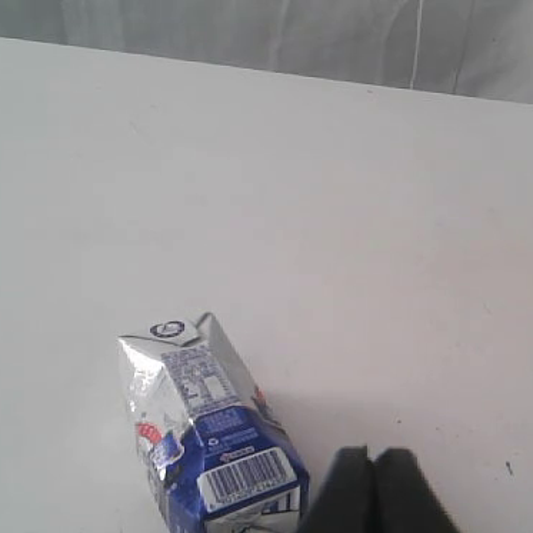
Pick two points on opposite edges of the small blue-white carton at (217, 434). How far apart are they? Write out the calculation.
True size ≈ 5.0 cm
Edges: (146, 471), (269, 409)
Size in pixels = √((269 − 146)² + (471 − 409)²) = 138 px
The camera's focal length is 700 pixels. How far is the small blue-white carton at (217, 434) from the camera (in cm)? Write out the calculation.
Distance from the camera = focal length × true size ÷ size in pixels = 700 × 5.0 ÷ 138 = 25.4 cm
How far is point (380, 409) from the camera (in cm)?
34.5
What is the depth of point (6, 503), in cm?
27.7
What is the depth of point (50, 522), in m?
0.273
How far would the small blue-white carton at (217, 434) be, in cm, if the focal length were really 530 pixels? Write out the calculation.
Distance from the camera = focal length × true size ÷ size in pixels = 530 × 5.0 ÷ 138 = 19.2 cm
